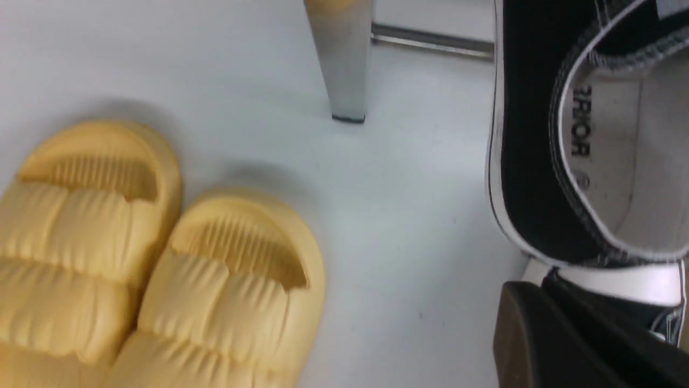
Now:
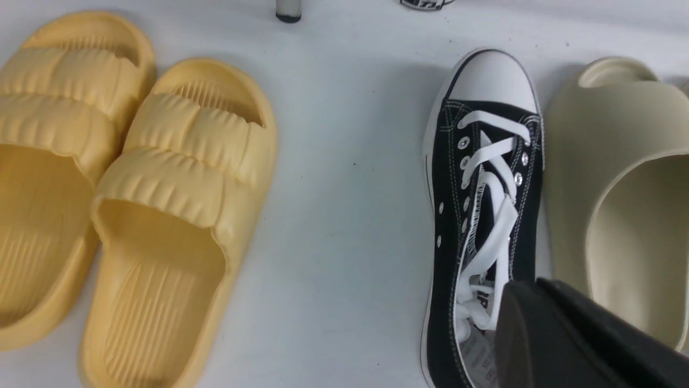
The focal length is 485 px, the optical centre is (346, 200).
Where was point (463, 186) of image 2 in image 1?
out of view
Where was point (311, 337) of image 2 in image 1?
out of view
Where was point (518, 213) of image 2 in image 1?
out of view
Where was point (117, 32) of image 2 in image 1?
[132, 144]
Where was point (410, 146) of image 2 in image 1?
[491, 298]
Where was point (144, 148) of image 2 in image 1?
[159, 339]
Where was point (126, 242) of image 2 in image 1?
out of view
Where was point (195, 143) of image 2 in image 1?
[219, 337]
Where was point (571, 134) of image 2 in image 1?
out of view
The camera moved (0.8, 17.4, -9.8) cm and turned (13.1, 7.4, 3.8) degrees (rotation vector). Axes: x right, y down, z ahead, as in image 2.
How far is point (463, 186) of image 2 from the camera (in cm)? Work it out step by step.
Match in image 1: out of view, so can't triangulate
Depth: about 32.0 cm
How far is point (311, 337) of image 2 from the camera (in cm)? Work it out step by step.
Match in image 1: out of view, so can't triangulate
Depth: about 35.4 cm
